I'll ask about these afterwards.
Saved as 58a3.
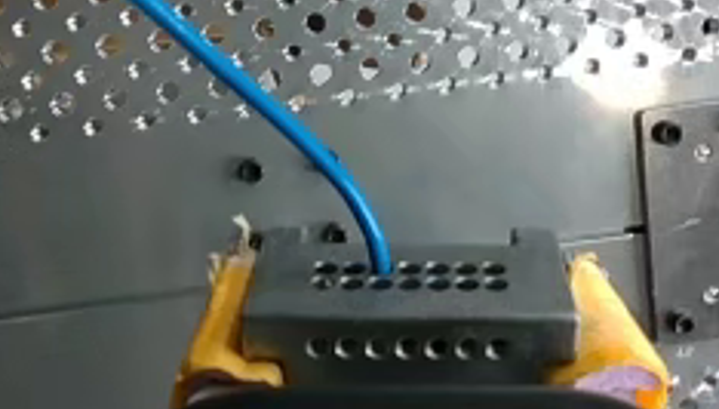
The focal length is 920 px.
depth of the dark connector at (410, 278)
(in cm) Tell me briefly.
Around 11.7 centimeters.
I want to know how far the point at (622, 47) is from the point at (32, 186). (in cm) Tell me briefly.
Best guess: 24.1 centimeters.
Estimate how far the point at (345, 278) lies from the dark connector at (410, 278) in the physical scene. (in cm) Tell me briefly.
Around 0.8 centimeters.
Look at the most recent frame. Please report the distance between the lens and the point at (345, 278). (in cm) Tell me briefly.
Approximately 11.7 centimeters.
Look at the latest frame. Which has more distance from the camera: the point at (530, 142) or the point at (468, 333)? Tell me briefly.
I think the point at (530, 142).
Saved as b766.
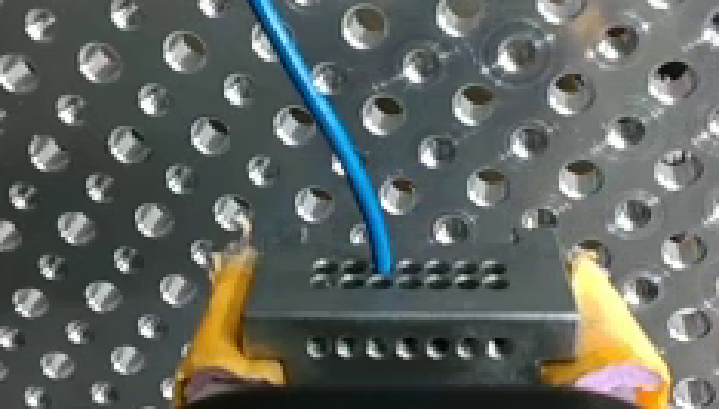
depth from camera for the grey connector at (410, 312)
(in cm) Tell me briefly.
Somewhere near 11.4 centimeters.
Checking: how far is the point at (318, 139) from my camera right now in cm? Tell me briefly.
Roughly 20.4 centimeters from the viewpoint.
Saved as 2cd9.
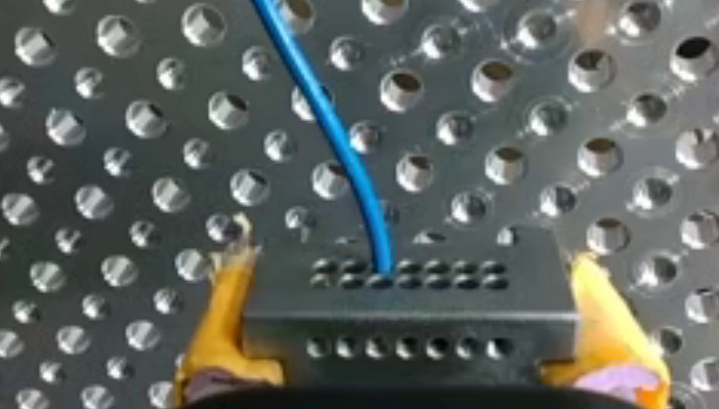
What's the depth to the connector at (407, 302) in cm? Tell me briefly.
I'd say 11.6 centimeters.
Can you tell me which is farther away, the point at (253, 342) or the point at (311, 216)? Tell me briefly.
The point at (311, 216) is further away.
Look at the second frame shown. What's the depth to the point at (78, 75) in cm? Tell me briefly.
Depth: 20.6 centimeters.
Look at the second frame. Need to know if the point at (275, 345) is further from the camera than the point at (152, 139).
No.
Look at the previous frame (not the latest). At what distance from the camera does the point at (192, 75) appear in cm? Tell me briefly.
Its depth is about 20.1 centimeters.
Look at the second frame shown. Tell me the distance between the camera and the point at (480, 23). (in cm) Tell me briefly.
Close to 18.5 centimeters.
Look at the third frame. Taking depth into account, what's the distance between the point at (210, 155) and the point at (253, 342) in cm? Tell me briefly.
About 10.6 centimeters apart.
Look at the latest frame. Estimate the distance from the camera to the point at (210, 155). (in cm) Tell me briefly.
Maybe 21.6 centimeters.
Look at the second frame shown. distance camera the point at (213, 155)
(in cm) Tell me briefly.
It's 21.1 centimeters away.
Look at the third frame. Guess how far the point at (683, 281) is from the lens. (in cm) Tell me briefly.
Roughly 20.8 centimeters from the viewpoint.
